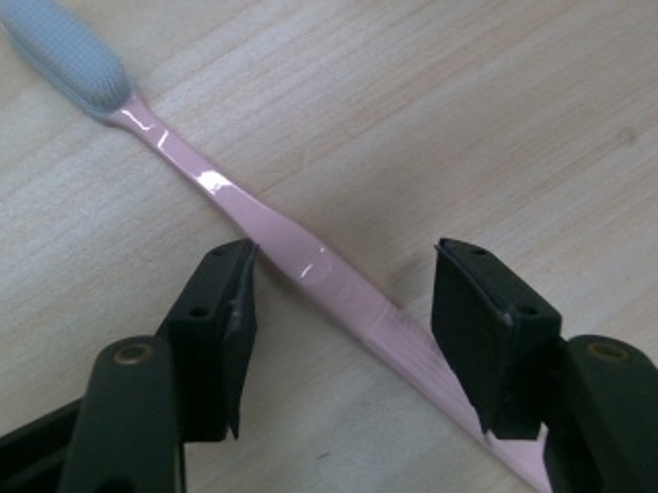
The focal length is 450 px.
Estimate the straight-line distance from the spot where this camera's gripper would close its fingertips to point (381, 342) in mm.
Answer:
20

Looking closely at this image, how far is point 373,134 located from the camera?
0.112 meters

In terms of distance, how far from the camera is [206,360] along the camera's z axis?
0.218 ft

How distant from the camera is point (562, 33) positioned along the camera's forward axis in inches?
4.82

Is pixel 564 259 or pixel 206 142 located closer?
pixel 206 142

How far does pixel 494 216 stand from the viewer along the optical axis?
122 mm

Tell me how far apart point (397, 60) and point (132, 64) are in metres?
0.063

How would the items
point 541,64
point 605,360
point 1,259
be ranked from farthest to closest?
point 541,64, point 1,259, point 605,360

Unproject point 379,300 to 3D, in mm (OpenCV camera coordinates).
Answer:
(13, 14, 116)

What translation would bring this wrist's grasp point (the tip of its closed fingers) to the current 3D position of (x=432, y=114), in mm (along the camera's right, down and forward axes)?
(24, -41, 1)

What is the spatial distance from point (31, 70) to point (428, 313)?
109 mm

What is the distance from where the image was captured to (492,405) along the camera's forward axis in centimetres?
7.5

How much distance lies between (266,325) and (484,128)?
0.249ft

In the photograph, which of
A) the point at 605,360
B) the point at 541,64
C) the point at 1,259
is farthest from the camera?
the point at 541,64

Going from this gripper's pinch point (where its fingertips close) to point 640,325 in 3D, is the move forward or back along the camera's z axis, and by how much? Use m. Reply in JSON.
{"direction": "forward", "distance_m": 0.022}

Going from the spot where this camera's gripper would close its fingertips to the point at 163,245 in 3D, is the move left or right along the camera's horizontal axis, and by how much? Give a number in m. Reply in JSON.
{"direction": "left", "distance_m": 0.041}

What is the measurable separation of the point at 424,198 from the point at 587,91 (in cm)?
5.6

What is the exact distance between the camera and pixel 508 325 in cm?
6.9

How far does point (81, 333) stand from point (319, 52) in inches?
3.41

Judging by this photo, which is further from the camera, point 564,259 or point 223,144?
point 564,259

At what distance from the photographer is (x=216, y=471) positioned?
0.109 m

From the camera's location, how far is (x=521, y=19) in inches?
4.69

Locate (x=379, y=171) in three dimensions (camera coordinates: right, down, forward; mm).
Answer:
(12, -19, 113)

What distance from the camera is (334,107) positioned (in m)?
0.109

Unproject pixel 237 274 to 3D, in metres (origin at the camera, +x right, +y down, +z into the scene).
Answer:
(-0.017, 0.005, 0.080)

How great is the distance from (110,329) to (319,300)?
0.164 feet
